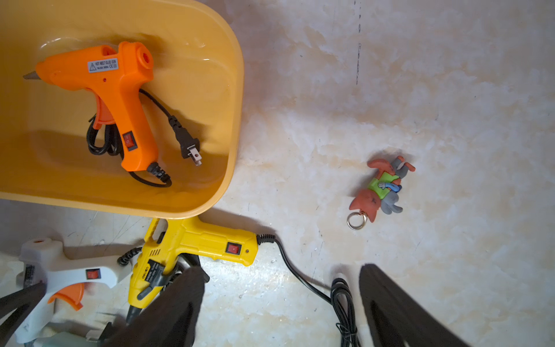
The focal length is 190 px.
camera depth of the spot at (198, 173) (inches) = 9.0
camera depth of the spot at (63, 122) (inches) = 8.6
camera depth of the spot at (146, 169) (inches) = 7.6
